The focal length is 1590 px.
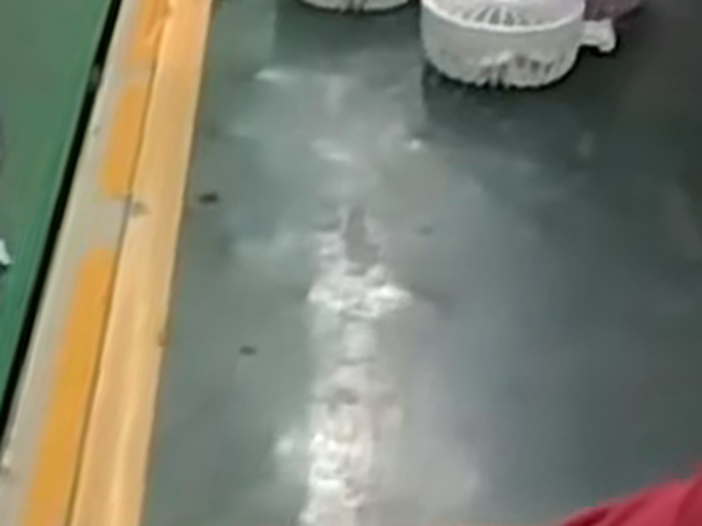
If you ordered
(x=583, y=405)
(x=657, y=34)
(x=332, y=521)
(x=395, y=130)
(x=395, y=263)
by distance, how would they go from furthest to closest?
(x=657, y=34) → (x=395, y=130) → (x=395, y=263) → (x=583, y=405) → (x=332, y=521)

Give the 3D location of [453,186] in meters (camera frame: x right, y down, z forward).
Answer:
(0.050, -0.037, 0.774)

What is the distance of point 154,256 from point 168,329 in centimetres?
6.6

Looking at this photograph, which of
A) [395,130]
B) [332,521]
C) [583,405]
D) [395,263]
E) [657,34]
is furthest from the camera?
[657,34]

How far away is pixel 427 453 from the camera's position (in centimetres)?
62.4

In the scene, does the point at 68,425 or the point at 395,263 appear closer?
the point at 68,425

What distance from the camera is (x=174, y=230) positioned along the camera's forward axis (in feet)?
2.49

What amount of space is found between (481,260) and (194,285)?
132 mm

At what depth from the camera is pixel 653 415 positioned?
65.2 cm

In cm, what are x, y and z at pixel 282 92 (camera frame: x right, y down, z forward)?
(-3.7, -9.1, 84.5)

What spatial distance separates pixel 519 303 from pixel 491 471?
0.11 metres

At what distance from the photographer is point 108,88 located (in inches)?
33.75

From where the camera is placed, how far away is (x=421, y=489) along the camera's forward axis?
609 mm

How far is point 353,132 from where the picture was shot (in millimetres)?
808

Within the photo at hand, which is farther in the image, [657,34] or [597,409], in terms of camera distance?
[657,34]

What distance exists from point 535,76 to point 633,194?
11.0cm

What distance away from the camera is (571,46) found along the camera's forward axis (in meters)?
0.85

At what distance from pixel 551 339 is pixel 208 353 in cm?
14.9

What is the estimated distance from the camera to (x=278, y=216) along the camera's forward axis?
75.6 centimetres

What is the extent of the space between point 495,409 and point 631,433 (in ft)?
0.18

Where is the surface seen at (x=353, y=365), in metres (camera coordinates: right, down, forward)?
(0.001, 0.043, 0.663)

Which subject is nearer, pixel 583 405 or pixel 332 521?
pixel 332 521

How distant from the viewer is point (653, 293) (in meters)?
0.72
